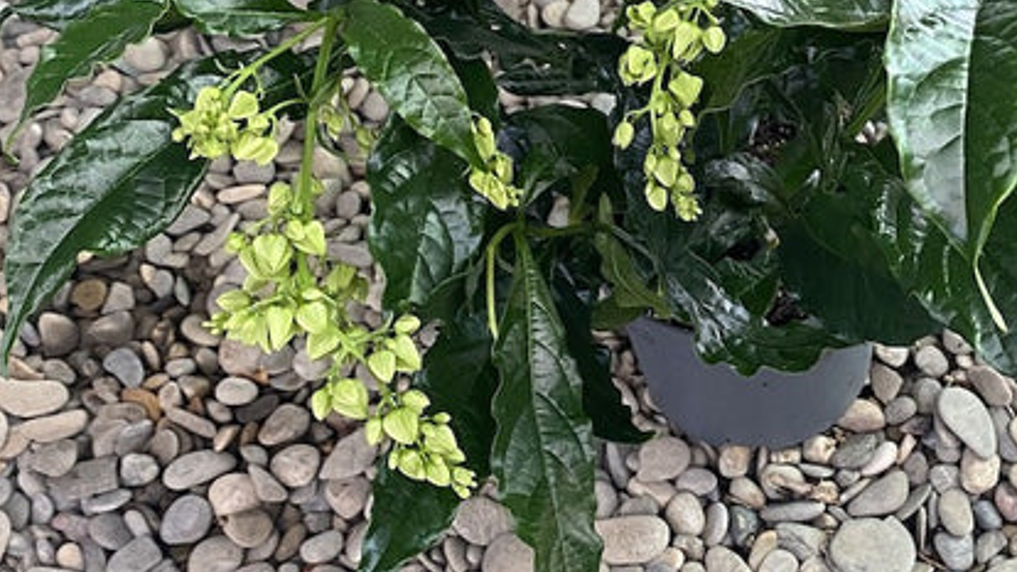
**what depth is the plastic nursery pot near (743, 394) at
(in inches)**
Approximately 66.0 in.

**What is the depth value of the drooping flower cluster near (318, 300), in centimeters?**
Its depth is about 121.8 cm.

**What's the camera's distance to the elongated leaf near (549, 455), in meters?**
It's about 1.379 m away.

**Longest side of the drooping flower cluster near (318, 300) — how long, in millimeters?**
Estimated 215 mm.

